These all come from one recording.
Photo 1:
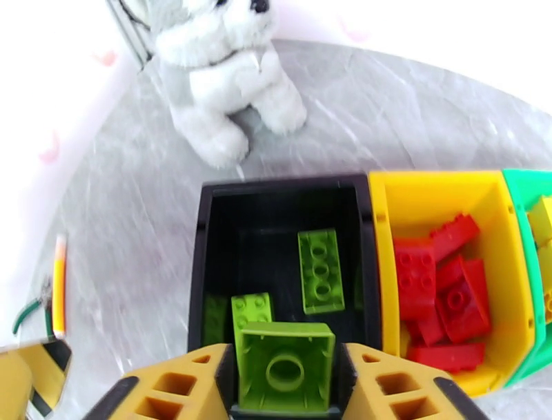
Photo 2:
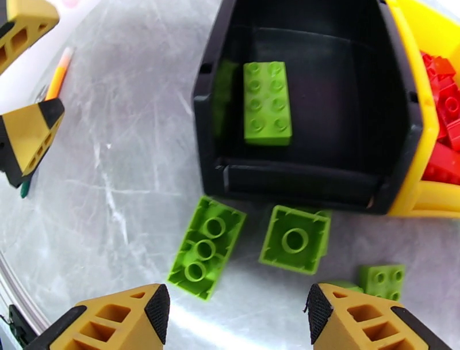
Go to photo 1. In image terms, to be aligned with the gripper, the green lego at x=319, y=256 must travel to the left.
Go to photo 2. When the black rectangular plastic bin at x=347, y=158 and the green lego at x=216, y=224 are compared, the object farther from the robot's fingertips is the black rectangular plastic bin.
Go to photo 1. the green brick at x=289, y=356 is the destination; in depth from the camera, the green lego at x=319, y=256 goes closer
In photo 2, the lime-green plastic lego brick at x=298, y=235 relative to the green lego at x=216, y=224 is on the right.
